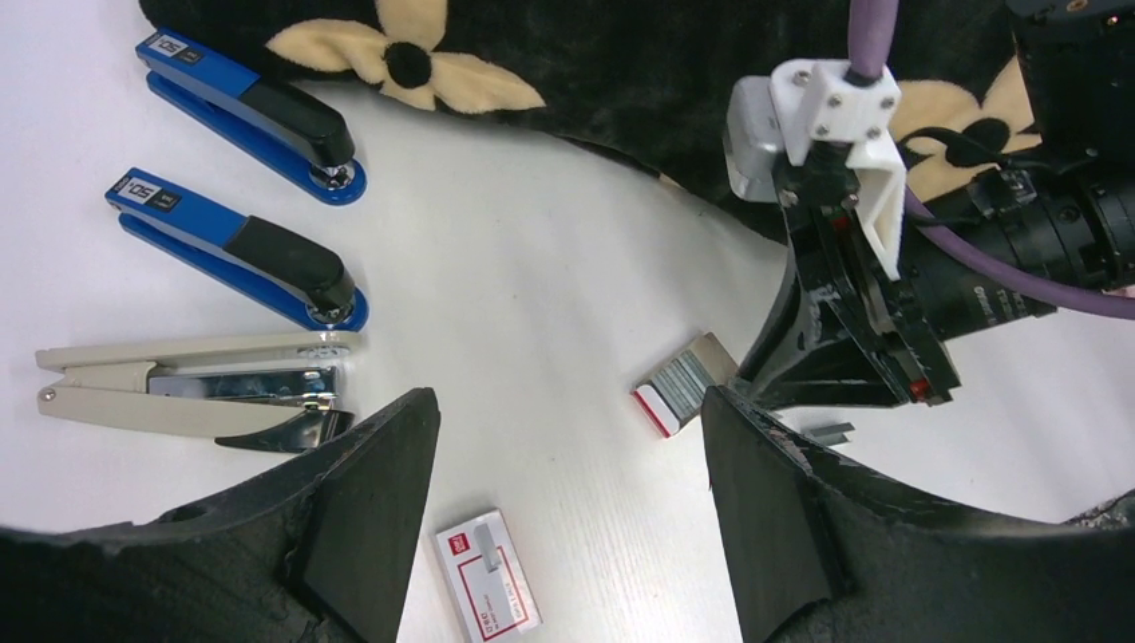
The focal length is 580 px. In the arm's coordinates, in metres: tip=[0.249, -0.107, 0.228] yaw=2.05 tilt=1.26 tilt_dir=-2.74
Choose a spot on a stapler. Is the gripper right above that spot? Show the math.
Stapler: pixel (188, 389)
Spot straight below the gripper: (491, 482)
Error right in the picture: about -0.166 m
Error up in the picture: about 0.043 m
Picture right, in the arm's axes = (cos(yaw), sin(yaw)) = (cos(2.05), sin(2.05)) = (-0.461, 0.887)
Picture up, in the arm's axes = (-sin(yaw), cos(yaw)) = (-0.887, -0.461)
Move = error right * picture right + error up * picture up = -0.166 * (-0.461, 0.887) + 0.043 * (-0.887, -0.461) = (0.038, -0.167) m
Target = tip + move = (0.249, -0.107) + (0.038, -0.167) = (0.287, -0.274) m
Length of the move = sqrt(0.038^2 + (-0.167)^2) = 0.171 m
Lined up (within 0.02 m)? 0.171 >= 0.02, so no
